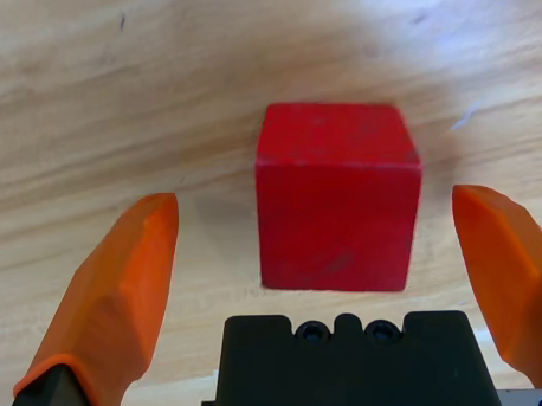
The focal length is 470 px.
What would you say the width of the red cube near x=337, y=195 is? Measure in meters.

0.038 meters

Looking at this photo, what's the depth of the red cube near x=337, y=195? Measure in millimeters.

111 millimeters

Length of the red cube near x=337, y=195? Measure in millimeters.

54 millimeters

